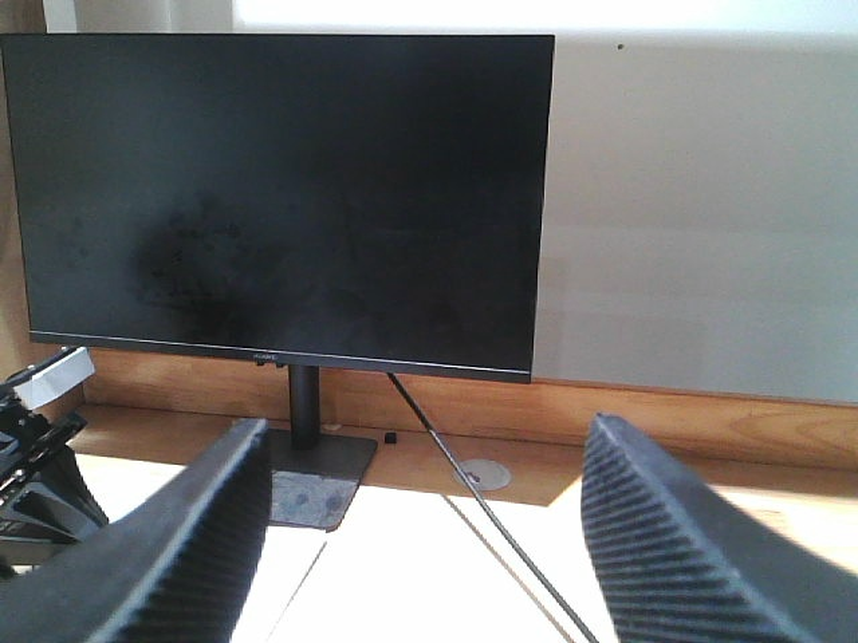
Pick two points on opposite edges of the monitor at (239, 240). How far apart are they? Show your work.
Real size ≈ 54.0 cm
Endpoints: (21, 240), (540, 242)
Size in pixels = √((540 - 21)² + (242 - 240)²) = 519 px
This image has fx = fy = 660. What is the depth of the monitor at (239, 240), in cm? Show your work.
Distance from the camera = focal length × real size / size in pixels = 660 × 54.0 / 519 = 68.7 cm
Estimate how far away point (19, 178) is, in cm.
68.5
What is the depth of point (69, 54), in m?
0.65
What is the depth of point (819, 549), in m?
0.68
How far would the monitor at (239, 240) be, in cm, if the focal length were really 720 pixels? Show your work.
Distance from the camera = focal length × real size / size in pixels = 720 × 54.0 / 519 = 74.9 cm
